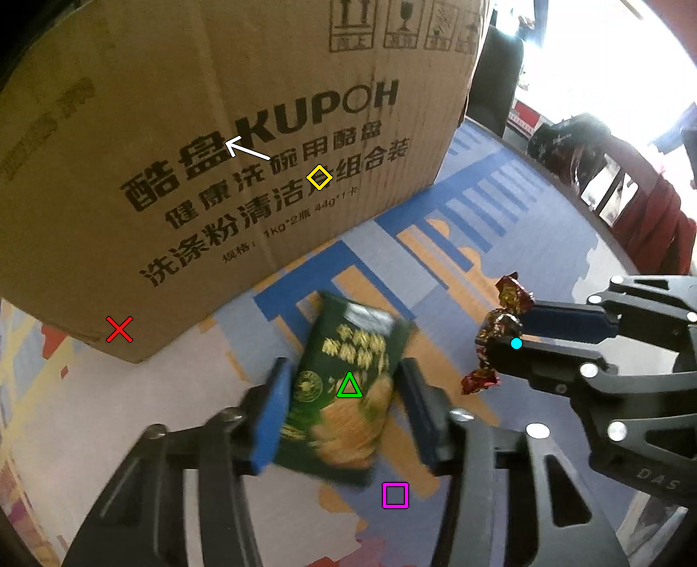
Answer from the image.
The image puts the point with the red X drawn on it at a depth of 8.8 cm.
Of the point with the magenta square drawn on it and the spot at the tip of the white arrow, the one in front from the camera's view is the spot at the tip of the white arrow.
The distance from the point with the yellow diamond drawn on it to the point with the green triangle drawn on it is 8.8 cm.
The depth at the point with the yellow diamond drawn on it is 10.3 cm.
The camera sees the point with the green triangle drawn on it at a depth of 11.1 cm.
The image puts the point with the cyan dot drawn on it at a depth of 9.1 cm.
